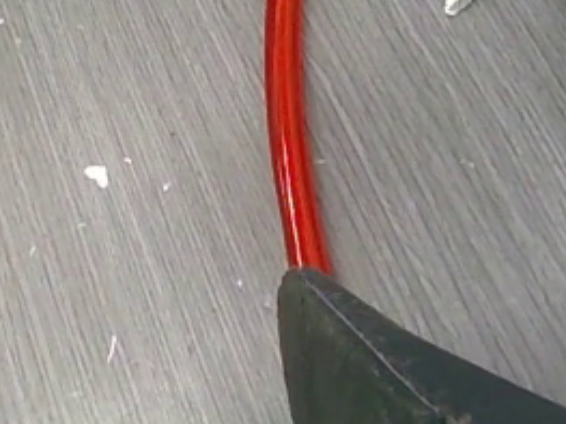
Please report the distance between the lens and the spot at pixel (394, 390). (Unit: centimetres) 9.5
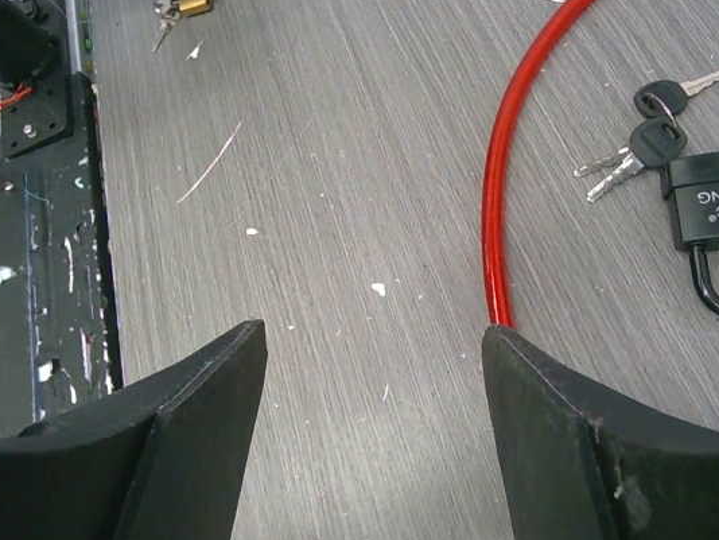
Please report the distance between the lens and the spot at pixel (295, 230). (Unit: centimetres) 36.8
